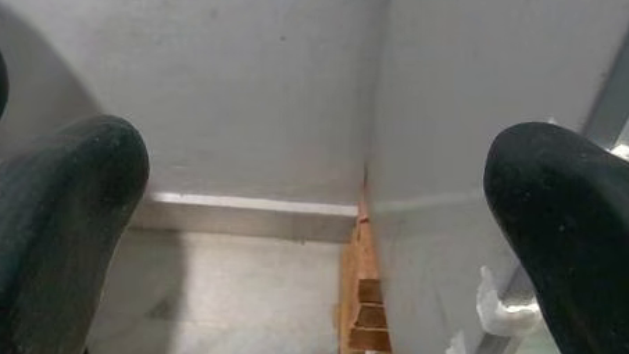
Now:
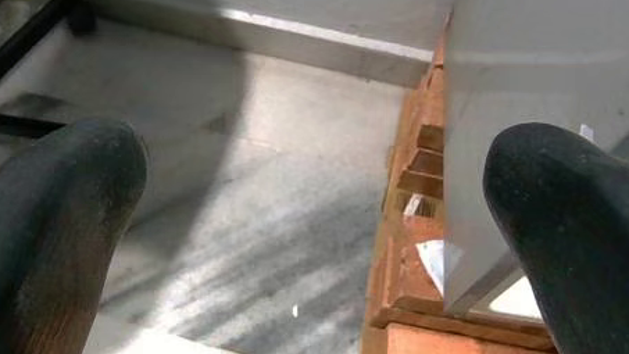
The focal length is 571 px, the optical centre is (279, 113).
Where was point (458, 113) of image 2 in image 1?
[390, 262]
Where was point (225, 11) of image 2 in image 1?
[157, 195]
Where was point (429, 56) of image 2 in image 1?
[354, 211]
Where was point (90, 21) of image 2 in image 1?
hidden
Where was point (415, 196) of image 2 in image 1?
[368, 353]
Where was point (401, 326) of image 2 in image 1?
out of view
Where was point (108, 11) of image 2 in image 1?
hidden
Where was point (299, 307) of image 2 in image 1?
out of view
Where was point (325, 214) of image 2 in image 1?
out of view
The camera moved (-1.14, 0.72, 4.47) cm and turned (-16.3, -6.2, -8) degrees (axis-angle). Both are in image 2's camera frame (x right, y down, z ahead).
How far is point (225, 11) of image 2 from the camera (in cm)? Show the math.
Same point in image 1: (157, 195)
Lens distortion: small
With the camera's turn undone = (157, 195) rotated by (16.3, 6.2, 8) degrees = (222, 18)
Parallax in y = 18 − 11 = 7 px, too small to triangulate
Depth ≈ 91.4 cm
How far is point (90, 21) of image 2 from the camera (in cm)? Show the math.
Same point in image 1: hidden, so can't triangulate
Depth ≈ 98.5 cm
